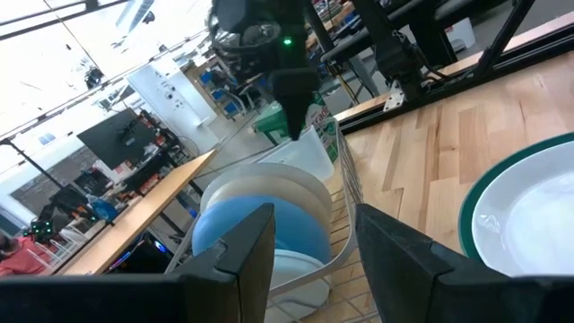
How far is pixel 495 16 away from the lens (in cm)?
289.5

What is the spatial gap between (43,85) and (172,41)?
1.86 m

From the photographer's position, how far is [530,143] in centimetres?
40.4

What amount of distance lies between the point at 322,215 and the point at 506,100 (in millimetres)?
396

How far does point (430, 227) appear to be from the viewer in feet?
1.30

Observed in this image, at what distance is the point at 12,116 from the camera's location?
2.98 metres

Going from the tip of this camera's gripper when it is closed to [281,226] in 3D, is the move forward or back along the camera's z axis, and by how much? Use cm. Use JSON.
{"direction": "forward", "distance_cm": 24.5}

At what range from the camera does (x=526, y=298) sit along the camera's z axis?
0.127ft

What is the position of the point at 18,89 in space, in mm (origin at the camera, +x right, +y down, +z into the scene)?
(-2866, -792, 3038)

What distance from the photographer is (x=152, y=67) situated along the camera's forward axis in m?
4.17

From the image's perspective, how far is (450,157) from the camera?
480mm

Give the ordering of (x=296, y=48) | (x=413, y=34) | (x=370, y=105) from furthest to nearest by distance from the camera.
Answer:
1. (x=413, y=34)
2. (x=370, y=105)
3. (x=296, y=48)

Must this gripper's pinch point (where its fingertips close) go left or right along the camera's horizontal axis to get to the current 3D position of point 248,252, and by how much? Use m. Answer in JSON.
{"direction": "left", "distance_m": 0.020}

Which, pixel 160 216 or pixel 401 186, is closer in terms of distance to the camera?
pixel 401 186

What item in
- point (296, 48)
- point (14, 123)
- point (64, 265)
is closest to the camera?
point (296, 48)

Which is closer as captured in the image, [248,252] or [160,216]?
[248,252]

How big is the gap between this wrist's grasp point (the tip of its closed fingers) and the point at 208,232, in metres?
0.28

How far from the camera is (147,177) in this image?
286.4cm

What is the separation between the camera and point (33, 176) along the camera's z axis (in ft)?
9.28

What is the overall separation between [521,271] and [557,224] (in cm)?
6.8

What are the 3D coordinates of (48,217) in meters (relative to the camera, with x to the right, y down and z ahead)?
(-2.113, 0.468, 2.520)

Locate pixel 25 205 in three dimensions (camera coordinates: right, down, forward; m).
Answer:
(-2.569, 0.405, 2.794)

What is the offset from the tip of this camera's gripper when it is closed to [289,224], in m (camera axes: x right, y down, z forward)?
(-0.011, 0.055, 0.248)

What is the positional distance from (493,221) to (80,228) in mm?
2865

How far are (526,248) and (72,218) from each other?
10.317 feet

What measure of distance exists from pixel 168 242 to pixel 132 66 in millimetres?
2587
